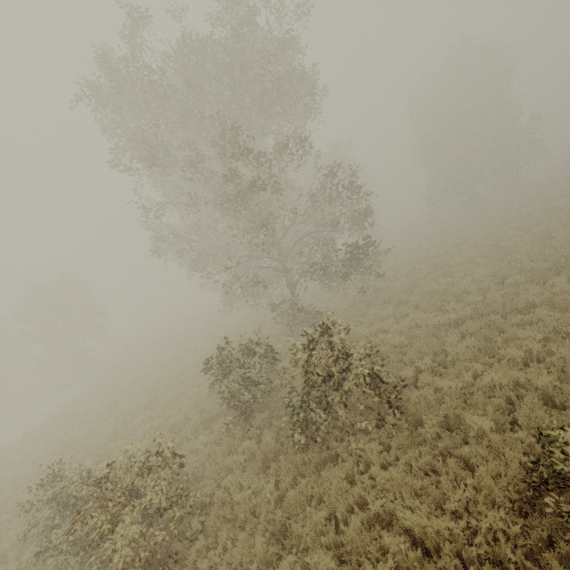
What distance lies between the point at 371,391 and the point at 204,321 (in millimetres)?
27132

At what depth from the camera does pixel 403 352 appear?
33.9 ft

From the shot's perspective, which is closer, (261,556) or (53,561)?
(261,556)

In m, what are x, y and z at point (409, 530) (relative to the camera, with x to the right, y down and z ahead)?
(2.18, 4.31, 5.01)

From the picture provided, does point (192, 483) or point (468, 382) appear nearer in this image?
point (468, 382)

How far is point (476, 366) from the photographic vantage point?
773 cm

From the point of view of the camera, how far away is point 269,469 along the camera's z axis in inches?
305

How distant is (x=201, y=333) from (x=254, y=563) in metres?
22.6

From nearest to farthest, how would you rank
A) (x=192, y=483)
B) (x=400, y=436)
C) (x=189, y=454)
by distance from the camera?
(x=400, y=436), (x=192, y=483), (x=189, y=454)

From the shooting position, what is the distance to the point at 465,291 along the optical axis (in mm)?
13047

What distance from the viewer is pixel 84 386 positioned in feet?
88.0

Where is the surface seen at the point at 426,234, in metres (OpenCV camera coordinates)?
(14.12, -5.03, 28.50)

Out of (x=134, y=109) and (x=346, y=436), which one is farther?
(x=134, y=109)

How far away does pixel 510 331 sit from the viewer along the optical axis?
834cm

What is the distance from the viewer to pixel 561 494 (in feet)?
14.3

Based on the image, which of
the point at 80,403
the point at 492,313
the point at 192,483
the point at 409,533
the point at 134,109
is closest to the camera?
the point at 409,533

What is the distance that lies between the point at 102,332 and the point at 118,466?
33.5 meters

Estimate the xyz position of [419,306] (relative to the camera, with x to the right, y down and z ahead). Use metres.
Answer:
(6.45, 1.04, 13.63)

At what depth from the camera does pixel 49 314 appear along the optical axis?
2966 cm

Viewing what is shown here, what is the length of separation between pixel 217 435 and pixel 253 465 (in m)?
2.91

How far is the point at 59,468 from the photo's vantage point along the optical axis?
7801 mm
